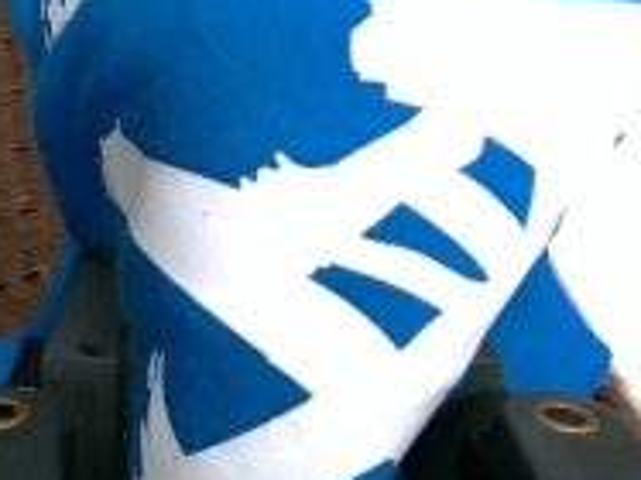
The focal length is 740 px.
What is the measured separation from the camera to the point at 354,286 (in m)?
0.067

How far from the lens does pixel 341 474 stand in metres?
0.071

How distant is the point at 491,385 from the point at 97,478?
0.146 ft

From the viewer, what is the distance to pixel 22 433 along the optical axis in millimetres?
66

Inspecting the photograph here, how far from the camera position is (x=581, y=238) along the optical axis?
12.79 inches

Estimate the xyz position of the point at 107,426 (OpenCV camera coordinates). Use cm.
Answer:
(-2.3, 2.0, 7.7)

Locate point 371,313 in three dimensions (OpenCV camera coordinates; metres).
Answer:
(0.004, 0.007, 0.068)

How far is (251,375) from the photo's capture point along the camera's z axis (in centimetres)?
6.9

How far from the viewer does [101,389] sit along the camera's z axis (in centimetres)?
7.7

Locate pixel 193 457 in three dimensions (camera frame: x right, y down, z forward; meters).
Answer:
(-0.013, 0.022, 0.072)

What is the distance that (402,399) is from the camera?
0.233 ft

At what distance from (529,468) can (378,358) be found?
0.017 metres

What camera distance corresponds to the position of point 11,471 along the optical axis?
0.060m

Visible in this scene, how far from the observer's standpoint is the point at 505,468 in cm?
7.3
